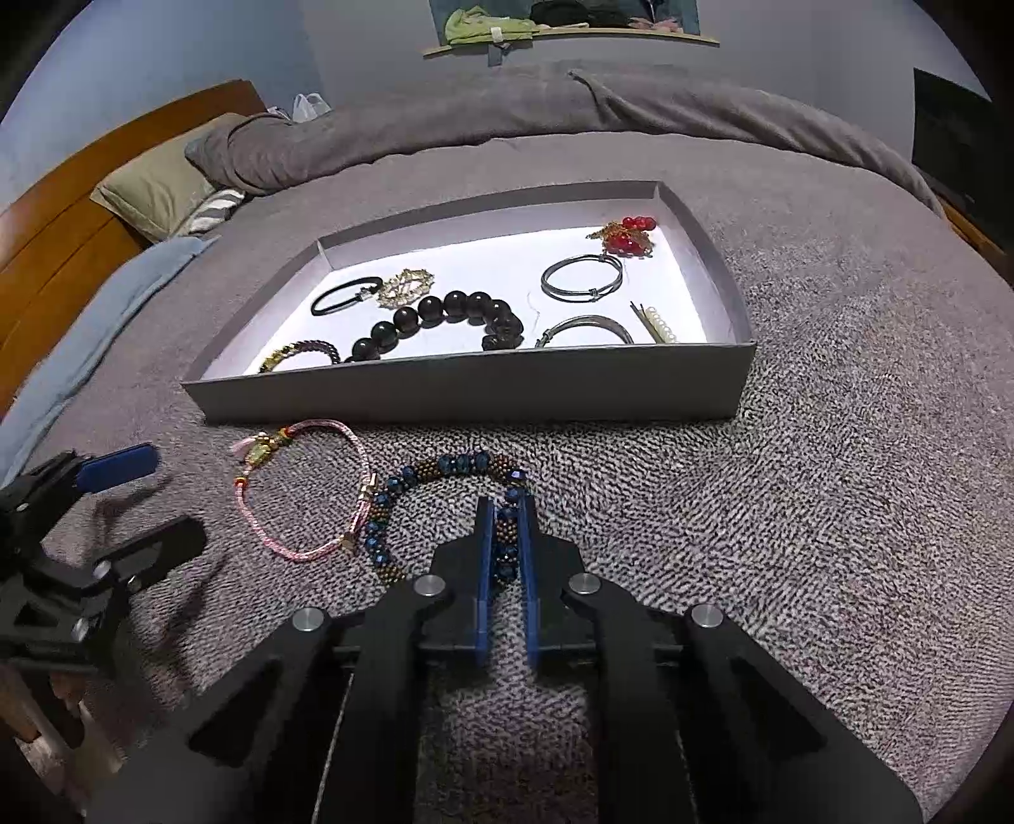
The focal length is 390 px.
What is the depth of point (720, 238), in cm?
22.6
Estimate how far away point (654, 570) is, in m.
0.099
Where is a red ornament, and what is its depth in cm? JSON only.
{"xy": [628, 238], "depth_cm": 21.7}
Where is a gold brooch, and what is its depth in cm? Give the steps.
Position in the image: (405, 287)
Edge pixels: (377, 304), (430, 273)
Apparent size = sqrt((430 - 377)^2 + (304 - 273)^2) = 61 px
True size: about 4.1 cm
Distance from the camera = focal length * true size / apparent size = 390 * 4.1 / 61 = 26.2 cm
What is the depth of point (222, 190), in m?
0.764
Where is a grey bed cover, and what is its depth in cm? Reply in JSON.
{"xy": [824, 508], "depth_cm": 9.3}
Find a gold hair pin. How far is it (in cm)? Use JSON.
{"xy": [656, 325], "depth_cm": 16.8}
